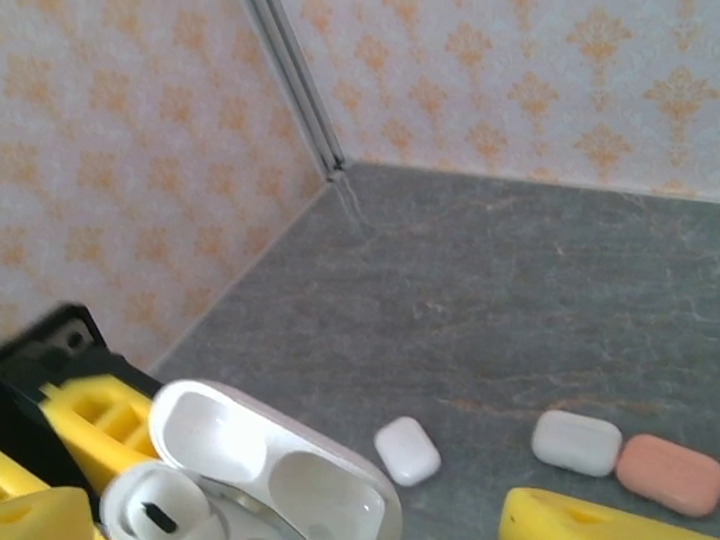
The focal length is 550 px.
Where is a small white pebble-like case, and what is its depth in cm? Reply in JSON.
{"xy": [408, 451], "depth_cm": 46.6}
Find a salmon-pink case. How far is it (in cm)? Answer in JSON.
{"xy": [673, 475], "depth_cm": 37.0}
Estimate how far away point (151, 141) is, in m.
0.721
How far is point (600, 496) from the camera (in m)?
0.398
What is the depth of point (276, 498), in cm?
11.4
